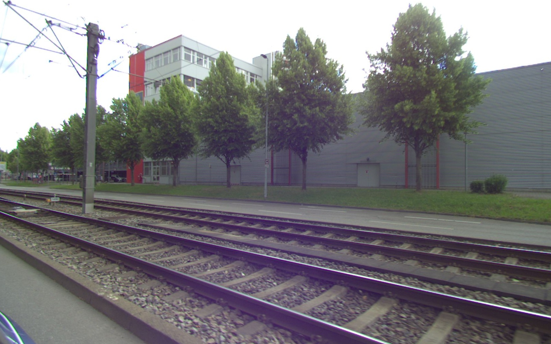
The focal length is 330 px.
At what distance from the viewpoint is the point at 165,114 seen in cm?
3638

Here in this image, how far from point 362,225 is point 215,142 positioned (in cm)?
2250

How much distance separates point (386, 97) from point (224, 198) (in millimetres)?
15430

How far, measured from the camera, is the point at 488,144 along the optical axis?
25.3m

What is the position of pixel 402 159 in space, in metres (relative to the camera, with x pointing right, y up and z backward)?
(11.26, 1.09, -29.25)

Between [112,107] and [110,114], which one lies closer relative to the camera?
[112,107]

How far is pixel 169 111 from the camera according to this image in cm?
3593

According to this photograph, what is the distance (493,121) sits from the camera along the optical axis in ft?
82.3

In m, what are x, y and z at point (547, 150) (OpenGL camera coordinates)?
(19.10, 1.50, -23.09)

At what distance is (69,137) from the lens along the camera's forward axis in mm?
55675

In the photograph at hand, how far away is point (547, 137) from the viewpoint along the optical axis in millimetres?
23107

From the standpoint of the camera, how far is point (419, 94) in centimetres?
2043

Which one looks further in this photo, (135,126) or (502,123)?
(135,126)

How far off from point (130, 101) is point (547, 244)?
4597cm

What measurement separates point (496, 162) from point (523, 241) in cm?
2008

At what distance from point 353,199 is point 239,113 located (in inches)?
598

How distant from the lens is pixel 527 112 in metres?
23.8

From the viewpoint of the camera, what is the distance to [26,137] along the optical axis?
6811 cm

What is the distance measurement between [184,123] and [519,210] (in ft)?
104

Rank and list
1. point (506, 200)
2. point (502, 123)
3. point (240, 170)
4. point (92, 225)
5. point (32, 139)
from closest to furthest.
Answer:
point (92, 225) < point (506, 200) < point (502, 123) < point (240, 170) < point (32, 139)

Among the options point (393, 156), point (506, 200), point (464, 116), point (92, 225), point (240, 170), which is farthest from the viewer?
point (240, 170)

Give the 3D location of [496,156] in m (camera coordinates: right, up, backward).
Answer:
(16.76, 1.15, -24.93)

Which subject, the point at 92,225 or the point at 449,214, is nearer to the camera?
the point at 92,225
